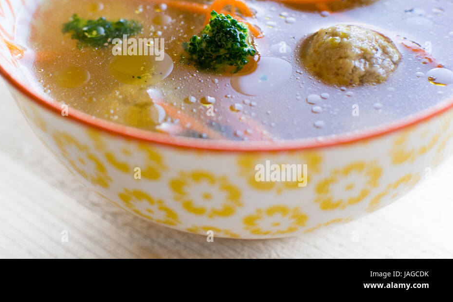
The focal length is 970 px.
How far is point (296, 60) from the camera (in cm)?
26.4
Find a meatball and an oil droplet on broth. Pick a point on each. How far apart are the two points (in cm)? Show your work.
Meatball: at (350, 55), depth ≈ 25.5 cm
Oil droplet on broth: at (140, 69), depth ≈ 26.8 cm
Offset in the image plane ≈ 5.5 cm
Depth offset = 26.8 - 25.5 = 1.3 cm
Straight-line distance = sqrt(offset in the image plane^2 + depth offset^2) = sqrt(5.5^2 + 1.3^2) = 5.7 cm
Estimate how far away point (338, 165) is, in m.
0.214
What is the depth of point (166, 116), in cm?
25.3
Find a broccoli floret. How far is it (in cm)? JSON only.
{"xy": [99, 30], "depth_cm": 28.3}
